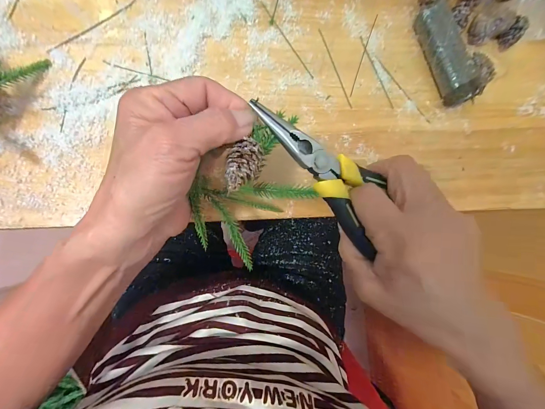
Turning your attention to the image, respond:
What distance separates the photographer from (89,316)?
0.17m

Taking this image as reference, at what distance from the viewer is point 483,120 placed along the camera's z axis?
0.978 feet

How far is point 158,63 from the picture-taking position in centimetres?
24.9

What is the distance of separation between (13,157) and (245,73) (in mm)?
222

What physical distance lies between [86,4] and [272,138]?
0.778 feet

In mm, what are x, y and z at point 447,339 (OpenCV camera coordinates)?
(110, 85, 162)

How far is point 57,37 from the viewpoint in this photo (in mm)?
238

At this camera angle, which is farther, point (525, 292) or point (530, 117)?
point (525, 292)

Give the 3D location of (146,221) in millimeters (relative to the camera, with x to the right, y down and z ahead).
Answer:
(-70, 10, 143)

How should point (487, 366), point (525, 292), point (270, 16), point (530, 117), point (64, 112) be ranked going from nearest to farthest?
point (487, 366) → point (64, 112) → point (270, 16) → point (530, 117) → point (525, 292)

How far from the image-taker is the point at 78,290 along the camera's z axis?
155 mm

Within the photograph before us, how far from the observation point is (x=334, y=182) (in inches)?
6.83

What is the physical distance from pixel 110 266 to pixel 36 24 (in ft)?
0.81

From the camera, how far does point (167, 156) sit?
0.13 metres

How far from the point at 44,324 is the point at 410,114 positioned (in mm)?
365

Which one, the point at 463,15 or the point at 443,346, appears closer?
the point at 443,346

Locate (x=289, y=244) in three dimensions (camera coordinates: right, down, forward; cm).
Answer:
(3.0, 7.1, 45.3)

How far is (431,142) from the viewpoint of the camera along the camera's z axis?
288 millimetres

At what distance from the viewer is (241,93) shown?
25.9 cm

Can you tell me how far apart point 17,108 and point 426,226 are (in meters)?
0.34

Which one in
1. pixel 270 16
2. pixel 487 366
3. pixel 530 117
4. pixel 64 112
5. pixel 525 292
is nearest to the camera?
pixel 487 366

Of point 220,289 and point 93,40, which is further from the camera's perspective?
point 220,289

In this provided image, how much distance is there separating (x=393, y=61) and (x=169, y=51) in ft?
0.78
